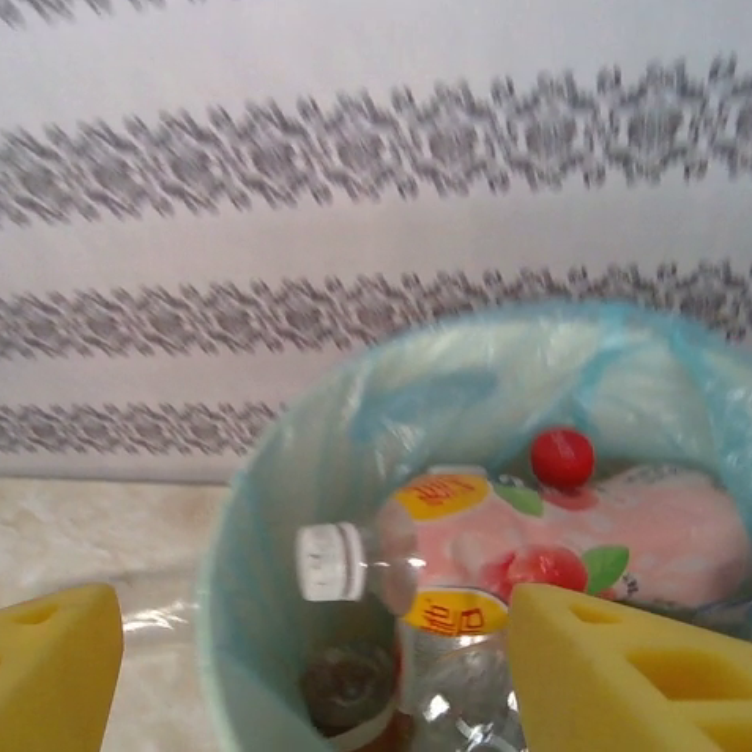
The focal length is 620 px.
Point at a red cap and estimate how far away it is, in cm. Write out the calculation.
Location: (560, 451)
Edges: (530, 458), (595, 458)
Size in the image = 595 - 530 = 65 px
True size ≈ 3.2 cm
Depth = focal length · true size / size in the image = 620 · 3.2 / 65 = 30.5 cm
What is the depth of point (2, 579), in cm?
60.2
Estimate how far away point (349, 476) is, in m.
0.32
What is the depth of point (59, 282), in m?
0.52
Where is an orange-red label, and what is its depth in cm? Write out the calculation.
Location: (439, 495)
Edges: (402, 505), (484, 481)
Size in the image = √((484 - 402)² + (505 - 481)²) = 85 px
True size ≈ 3.7 cm
Depth = focal length · true size / size in the image = 620 · 3.7 / 85 = 27.0 cm
